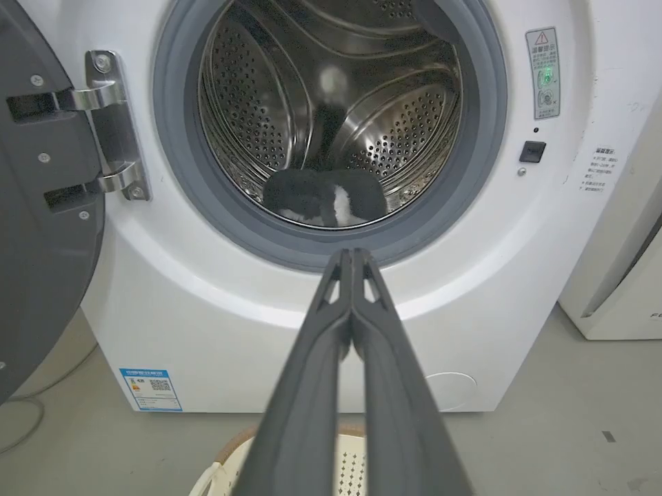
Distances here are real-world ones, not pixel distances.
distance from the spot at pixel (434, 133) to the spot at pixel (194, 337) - 41.5 cm
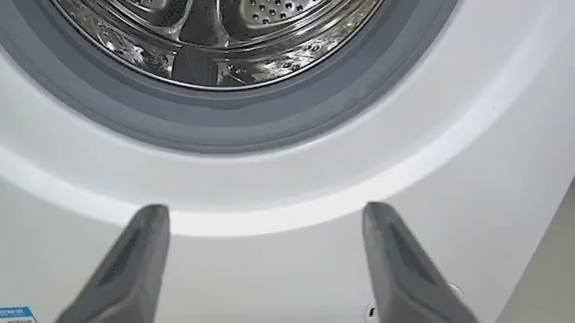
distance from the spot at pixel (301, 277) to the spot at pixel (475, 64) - 26.2 cm
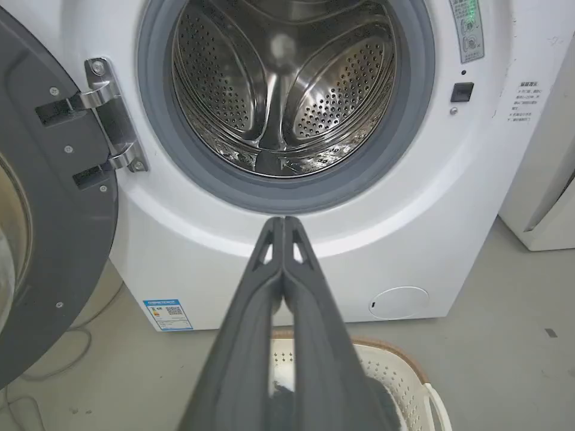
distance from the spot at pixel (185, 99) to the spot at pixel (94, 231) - 20.8 cm
